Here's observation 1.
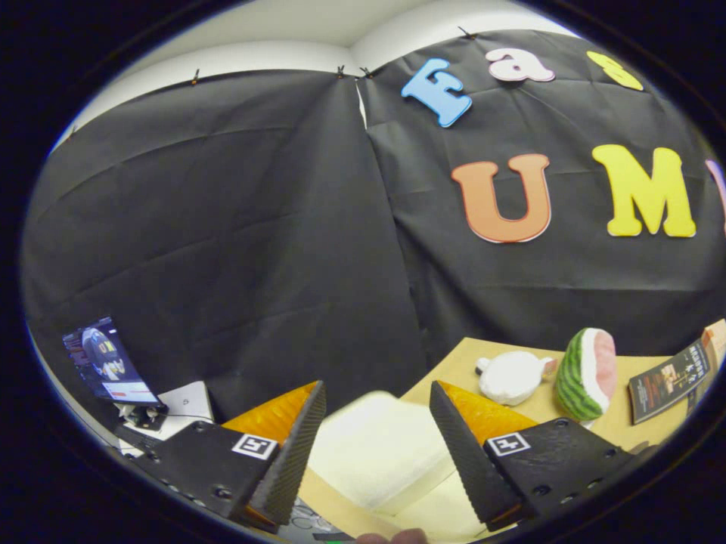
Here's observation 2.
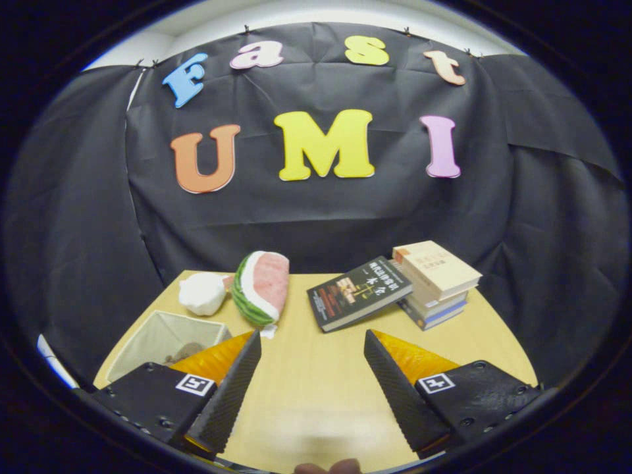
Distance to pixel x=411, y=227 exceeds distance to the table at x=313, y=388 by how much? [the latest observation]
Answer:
About 18.8 inches further away.
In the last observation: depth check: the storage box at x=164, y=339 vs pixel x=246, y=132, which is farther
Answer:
Pixel x=246, y=132, by depth.
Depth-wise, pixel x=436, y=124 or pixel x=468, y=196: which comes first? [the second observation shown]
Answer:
Going with pixel x=436, y=124.
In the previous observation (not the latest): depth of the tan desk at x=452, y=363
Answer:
Depth: 27.3 inches.
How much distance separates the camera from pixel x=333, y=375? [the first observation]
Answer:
Roughly 34.2 inches.
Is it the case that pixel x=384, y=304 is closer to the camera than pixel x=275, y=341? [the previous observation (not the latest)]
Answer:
no
